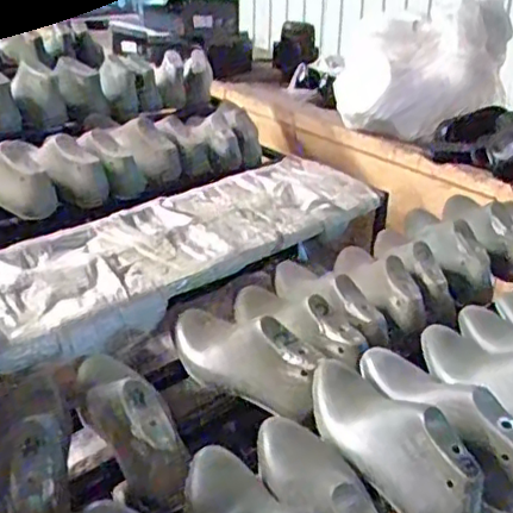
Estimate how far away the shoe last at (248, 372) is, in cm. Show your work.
Edges: (174, 324), (312, 379)
Actual size: about 17.7 cm
Size in pixels = sqrt((312 - 174)^2 + (379 - 324)^2) = 149 px
Focal length: about 700 px
Distance from the camera = focal length * actual size / size in pixels = 700 * 17.7 / 149 = 83.2 cm
